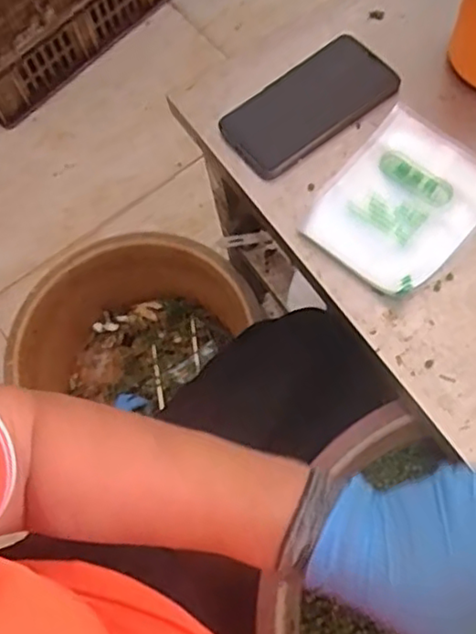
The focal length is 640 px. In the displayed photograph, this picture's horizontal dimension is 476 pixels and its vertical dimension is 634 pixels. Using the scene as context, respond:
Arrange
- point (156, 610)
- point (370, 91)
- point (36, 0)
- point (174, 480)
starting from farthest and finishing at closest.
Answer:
point (36, 0)
point (370, 91)
point (156, 610)
point (174, 480)

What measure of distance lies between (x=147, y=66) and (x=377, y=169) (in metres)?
0.870

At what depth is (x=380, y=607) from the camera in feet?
1.033

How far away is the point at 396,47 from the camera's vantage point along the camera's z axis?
0.600 m

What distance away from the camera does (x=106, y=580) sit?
1.461 ft

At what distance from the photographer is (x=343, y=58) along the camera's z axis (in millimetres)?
591

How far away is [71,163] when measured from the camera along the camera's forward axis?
1.177 meters

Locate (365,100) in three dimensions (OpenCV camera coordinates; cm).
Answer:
(11.5, -19.5, 57.5)

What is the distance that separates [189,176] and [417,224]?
69.1 cm

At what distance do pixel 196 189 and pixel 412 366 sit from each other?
2.322ft

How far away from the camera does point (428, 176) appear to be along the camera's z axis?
0.530 meters

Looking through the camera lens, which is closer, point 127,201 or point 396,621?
point 396,621

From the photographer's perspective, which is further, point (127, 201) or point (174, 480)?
point (127, 201)

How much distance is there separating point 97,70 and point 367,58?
817 millimetres

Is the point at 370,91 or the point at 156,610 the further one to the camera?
the point at 370,91

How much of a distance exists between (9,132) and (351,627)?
1060 mm

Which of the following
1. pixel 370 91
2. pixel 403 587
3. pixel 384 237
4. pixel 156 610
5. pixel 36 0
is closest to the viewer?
pixel 403 587

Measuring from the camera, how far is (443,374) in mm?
471

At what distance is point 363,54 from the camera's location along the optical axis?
59.1cm

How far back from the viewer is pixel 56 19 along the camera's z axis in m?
1.154

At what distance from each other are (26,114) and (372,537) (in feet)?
3.726

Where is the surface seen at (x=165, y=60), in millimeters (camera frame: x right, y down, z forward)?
(-142, -506, 1267)

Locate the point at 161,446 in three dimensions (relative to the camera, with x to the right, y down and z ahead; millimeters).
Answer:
(-43, 72, 360)
